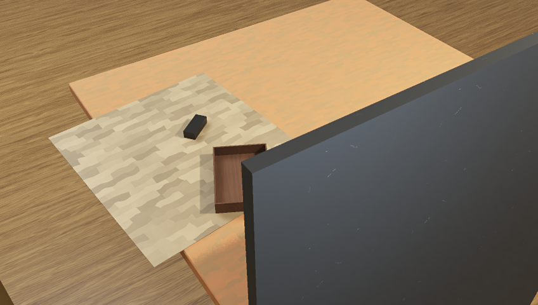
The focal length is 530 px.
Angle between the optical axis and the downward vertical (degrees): 49
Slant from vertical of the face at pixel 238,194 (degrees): 90
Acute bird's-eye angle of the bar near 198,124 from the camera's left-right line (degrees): 71
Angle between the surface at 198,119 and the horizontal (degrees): 0
